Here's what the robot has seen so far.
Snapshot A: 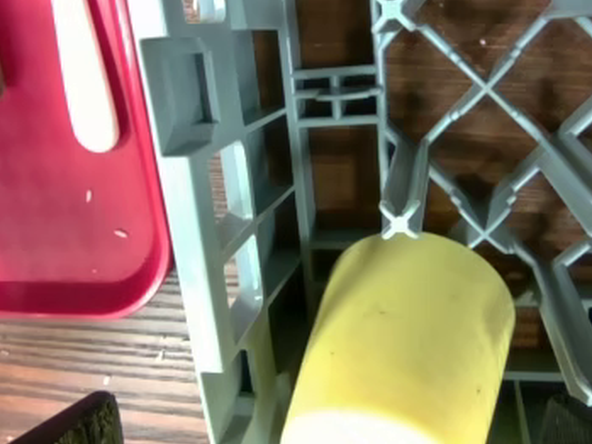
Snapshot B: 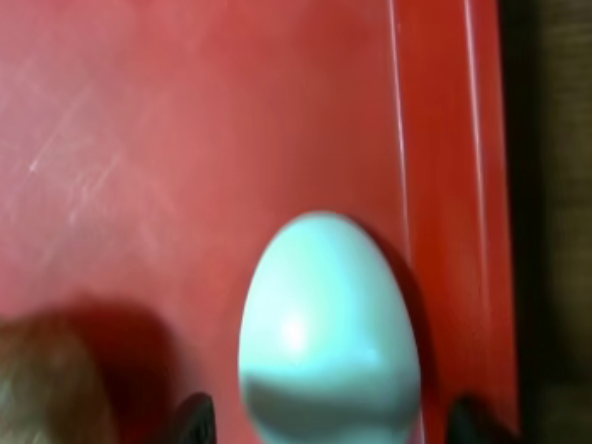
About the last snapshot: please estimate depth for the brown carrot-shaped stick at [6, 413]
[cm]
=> 9.0 cm.
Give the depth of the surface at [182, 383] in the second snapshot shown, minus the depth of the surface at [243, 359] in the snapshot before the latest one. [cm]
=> -7.1 cm.
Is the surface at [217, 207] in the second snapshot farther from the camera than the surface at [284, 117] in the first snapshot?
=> No.
